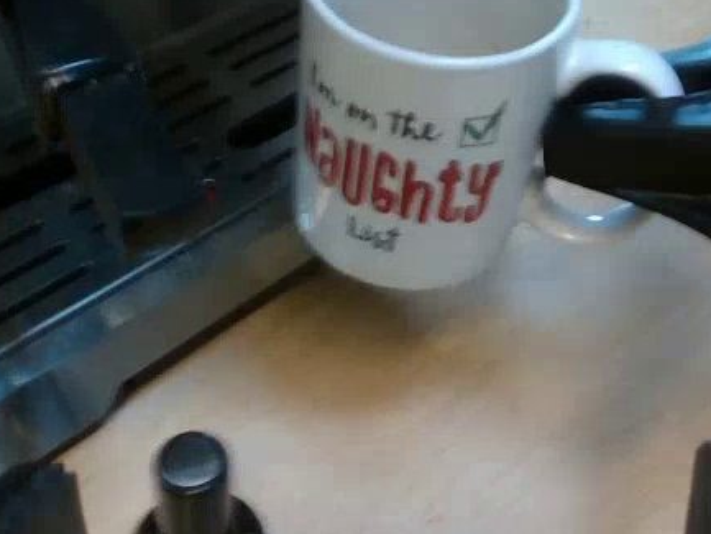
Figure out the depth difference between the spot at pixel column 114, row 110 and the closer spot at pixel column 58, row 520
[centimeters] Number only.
12.8
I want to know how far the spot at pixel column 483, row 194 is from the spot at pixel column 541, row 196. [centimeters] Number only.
3.5
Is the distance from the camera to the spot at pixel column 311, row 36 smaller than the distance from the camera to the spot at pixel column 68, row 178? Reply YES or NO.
YES
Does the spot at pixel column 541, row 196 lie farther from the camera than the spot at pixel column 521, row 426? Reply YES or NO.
NO
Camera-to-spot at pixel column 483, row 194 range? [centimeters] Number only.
31.2
